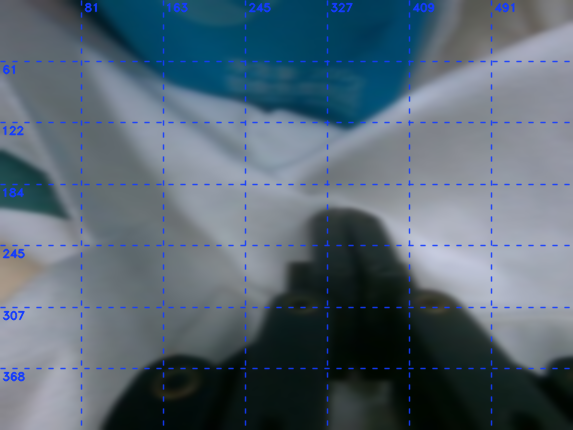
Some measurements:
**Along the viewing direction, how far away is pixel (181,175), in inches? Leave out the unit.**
4.3

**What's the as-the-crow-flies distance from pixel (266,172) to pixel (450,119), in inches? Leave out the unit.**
2.0

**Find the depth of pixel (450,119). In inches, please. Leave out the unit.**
3.8

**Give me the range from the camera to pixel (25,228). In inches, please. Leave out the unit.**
3.9

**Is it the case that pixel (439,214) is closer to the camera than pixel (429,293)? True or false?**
False.

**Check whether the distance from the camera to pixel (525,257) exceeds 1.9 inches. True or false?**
True.

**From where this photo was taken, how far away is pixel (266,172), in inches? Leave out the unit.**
4.3

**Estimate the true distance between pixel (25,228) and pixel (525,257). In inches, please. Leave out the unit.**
5.2

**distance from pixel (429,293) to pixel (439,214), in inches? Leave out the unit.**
1.9

